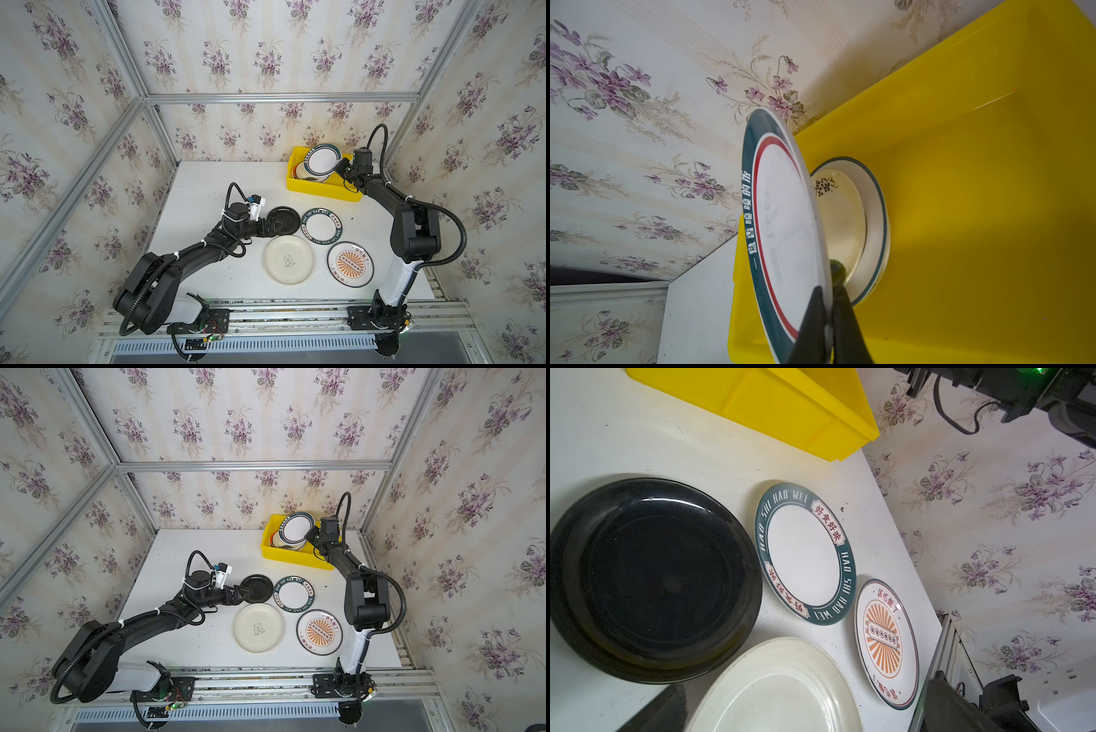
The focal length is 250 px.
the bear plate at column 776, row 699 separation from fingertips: 159 mm
